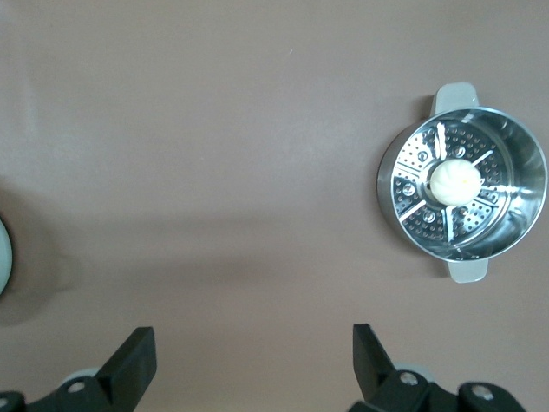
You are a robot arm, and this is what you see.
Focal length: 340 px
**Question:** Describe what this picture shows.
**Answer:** A round metal container with a perforated base and two pale handles sits on a plain surface, with black gripper fingers at the bottom and part of a pale rounded object at the left edge.

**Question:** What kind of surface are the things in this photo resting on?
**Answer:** They are on a plain, smooth, slightly shiny greyish-beige surface.

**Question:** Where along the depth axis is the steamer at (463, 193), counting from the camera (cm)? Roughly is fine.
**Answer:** 54

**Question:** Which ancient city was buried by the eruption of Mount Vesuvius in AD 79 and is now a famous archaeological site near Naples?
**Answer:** The city was Pompeii.

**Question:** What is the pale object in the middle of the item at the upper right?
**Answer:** A smooth, round, off-white object

